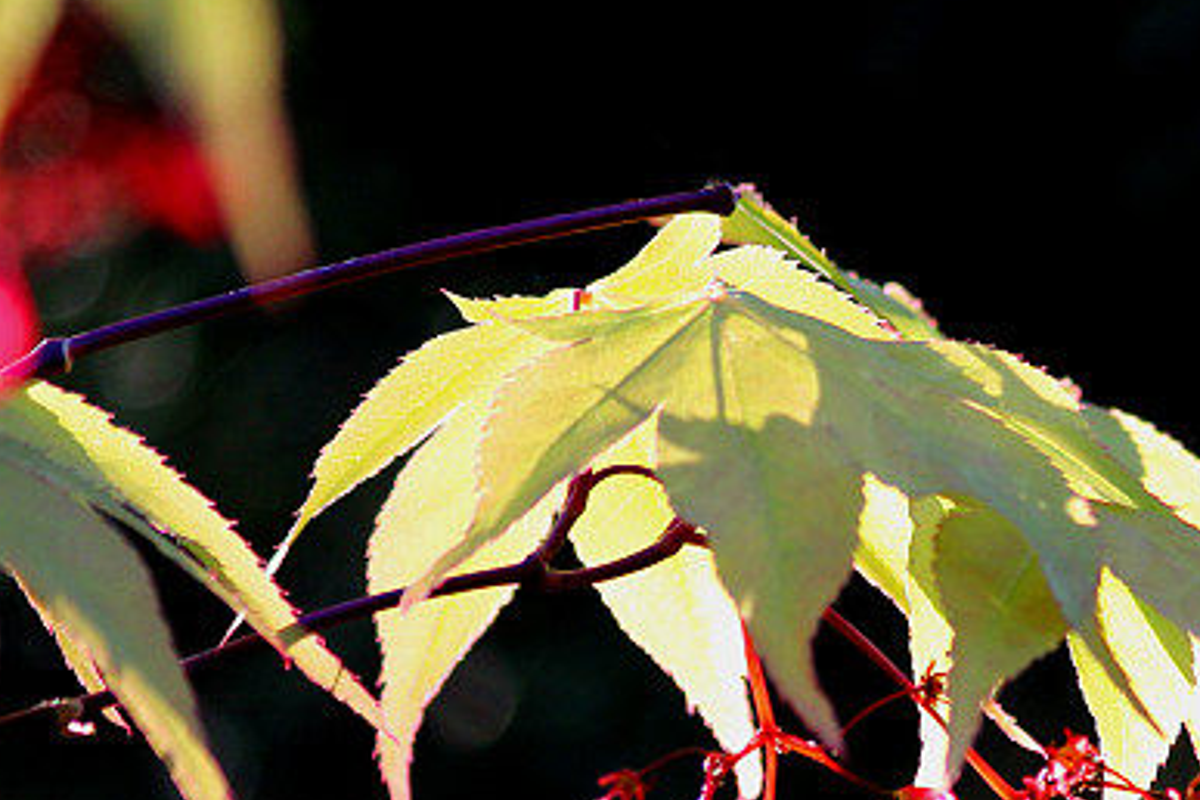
Input: What's the camera depth reading for the japanese maple branch seen at (237, 646)?
Output: 254 millimeters
Input: Quick question, how long is the thin twig seen at (367, 268)?
Output: 59 millimeters
